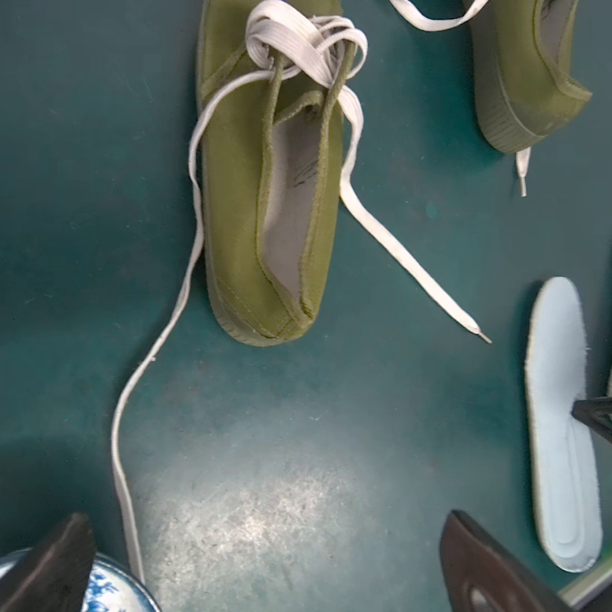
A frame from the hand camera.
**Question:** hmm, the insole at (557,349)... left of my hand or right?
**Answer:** To center on the insole at (557,349), the arm must translate right.

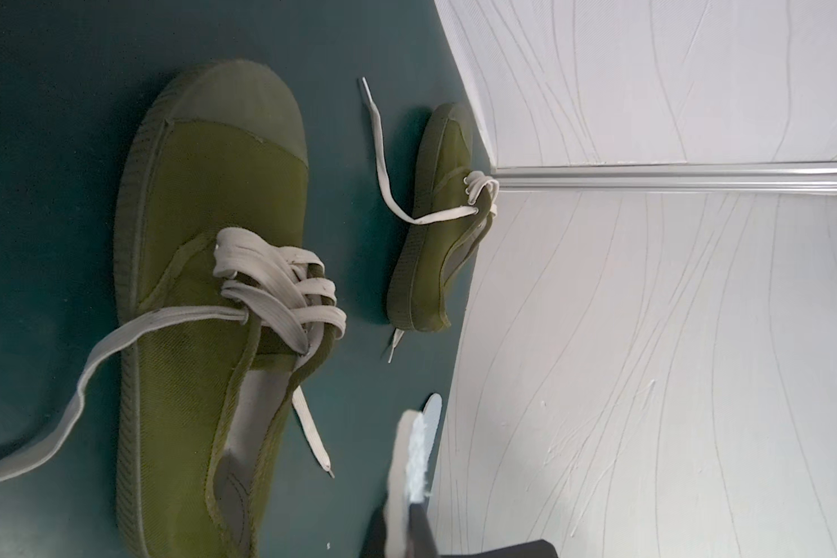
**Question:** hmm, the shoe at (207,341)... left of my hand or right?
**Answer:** To center on the shoe at (207,341), the arm must translate left.

